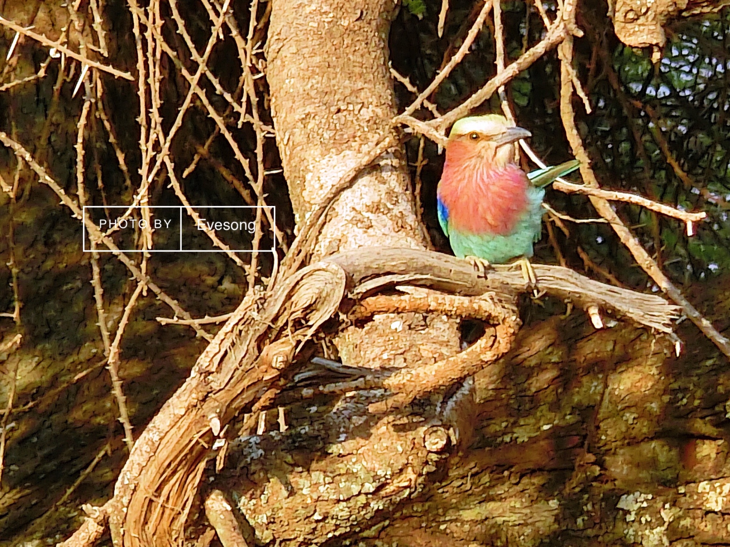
> need distance the thick branch near (500, 283) to the lilac-breasted roller near (491, 191)
Answer in m.
About 0.13 m
